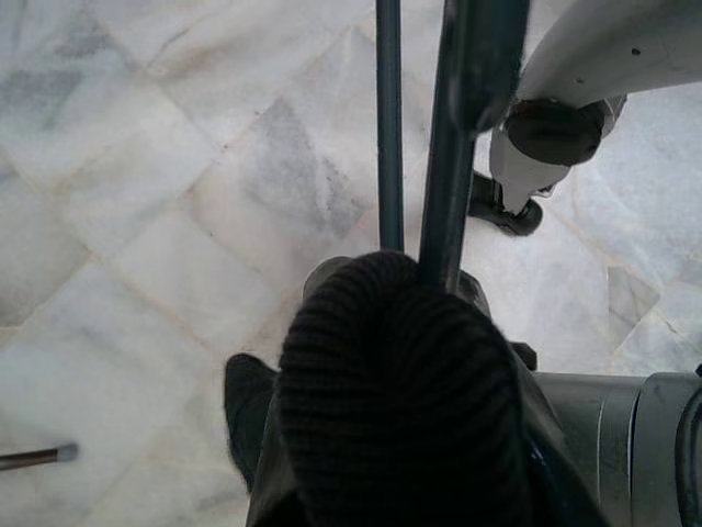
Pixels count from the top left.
Input: Camera distance of pixel (91, 143) (mm)? Format: JSON
Output: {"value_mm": 733}
Input: Camera distance of pixel (295, 129) (mm)? Format: JSON
Output: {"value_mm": 734}
Input: Depth reading at pixel (529, 266) (mm)? Format: JSON
Output: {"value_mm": 708}
Input: How far is pixel (52, 176) from where the picture was taken (mm)? Format: JSON
Output: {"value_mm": 728}
